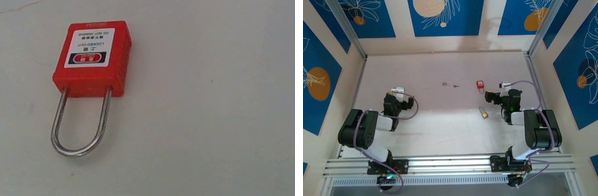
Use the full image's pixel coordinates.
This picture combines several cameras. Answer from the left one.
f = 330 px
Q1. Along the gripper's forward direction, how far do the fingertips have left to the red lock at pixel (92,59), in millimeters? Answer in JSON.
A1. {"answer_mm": 103}

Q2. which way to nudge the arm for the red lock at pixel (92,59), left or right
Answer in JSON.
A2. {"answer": "left"}

